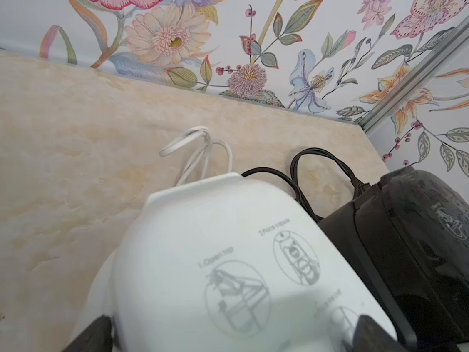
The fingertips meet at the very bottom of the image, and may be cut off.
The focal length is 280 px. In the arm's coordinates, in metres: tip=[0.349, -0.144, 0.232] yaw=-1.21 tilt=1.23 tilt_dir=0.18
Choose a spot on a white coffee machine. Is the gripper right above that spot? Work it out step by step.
White coffee machine: pixel (228, 277)
Spot straight below the gripper: (234, 333)
Gap right in the picture ≈ -0.008 m
Gap up in the picture ≈ 0.013 m
Picture right, in the arm's axes = (cos(yaw), sin(yaw)) = (cos(-1.21), sin(-1.21)) = (0.353, -0.936)
Picture up, in the arm's axes = (-sin(yaw), cos(yaw)) = (0.936, 0.353)
Move = gap right · picture right + gap up · picture up = -0.008 · (0.353, -0.936) + 0.013 · (0.936, 0.353) = (0.009, 0.012) m
Target = tip + move = (0.349, -0.144) + (0.009, 0.012) = (0.358, -0.132) m
Length of the move = √(0.009² + 0.012²) = 0.015 m
Lined up (within 0.02 m)? 0.015 < 0.02, so yes
